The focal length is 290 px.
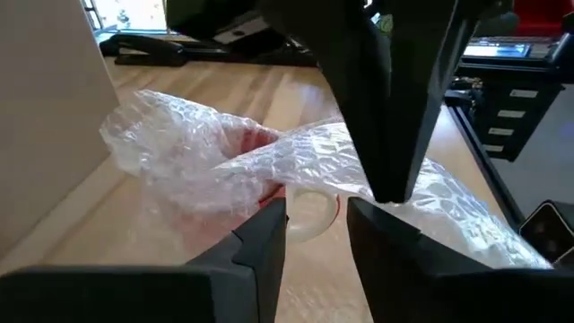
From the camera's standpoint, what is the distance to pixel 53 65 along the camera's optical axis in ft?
0.945

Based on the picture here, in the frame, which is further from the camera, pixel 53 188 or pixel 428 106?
pixel 53 188

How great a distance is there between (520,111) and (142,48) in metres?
0.819

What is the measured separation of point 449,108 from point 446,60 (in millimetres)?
430

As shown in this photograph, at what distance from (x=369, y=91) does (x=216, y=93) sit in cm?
46.0

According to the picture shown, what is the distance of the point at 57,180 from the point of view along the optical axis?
303 millimetres

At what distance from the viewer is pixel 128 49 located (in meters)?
0.674

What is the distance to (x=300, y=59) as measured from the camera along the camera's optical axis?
2.028 ft

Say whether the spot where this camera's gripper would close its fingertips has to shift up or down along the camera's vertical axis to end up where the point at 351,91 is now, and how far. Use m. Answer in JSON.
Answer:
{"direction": "up", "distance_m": 0.046}

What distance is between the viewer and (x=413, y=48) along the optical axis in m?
0.096

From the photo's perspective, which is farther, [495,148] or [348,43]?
[495,148]

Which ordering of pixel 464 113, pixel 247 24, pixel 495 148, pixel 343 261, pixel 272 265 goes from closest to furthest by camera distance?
pixel 272 265
pixel 247 24
pixel 343 261
pixel 464 113
pixel 495 148

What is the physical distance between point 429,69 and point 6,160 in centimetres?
33.1

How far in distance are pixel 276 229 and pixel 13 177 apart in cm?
29.8

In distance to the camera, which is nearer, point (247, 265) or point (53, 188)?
point (247, 265)

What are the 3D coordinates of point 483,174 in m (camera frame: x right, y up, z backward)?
(0.231, -0.012, -0.342)

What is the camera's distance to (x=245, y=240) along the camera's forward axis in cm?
7.1

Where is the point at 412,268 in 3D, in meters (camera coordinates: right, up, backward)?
(0.027, -0.023, -0.063)

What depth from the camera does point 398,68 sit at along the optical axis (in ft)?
0.326

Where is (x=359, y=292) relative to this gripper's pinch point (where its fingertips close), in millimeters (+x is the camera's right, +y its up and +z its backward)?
(45, -83, -121)

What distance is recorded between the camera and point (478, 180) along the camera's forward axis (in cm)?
33.5

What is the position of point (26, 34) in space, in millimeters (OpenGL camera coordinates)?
(-238, 117, -260)

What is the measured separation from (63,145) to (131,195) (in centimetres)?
8.6

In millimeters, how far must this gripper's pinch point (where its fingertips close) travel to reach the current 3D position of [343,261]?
163

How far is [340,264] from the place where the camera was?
252 mm

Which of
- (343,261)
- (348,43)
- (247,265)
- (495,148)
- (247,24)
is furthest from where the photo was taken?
(495,148)

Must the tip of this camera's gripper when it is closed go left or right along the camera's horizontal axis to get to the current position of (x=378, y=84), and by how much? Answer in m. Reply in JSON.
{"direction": "right", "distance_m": 0.023}
